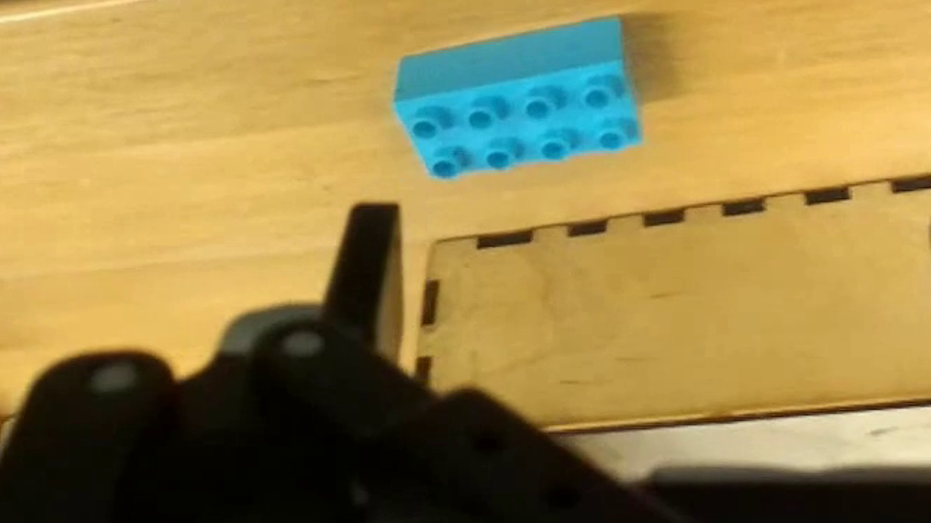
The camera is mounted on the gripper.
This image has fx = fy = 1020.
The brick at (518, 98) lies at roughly 28.6 cm from the camera.
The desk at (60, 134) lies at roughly 33.9 cm from the camera.
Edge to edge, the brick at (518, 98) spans 3.8 cm.
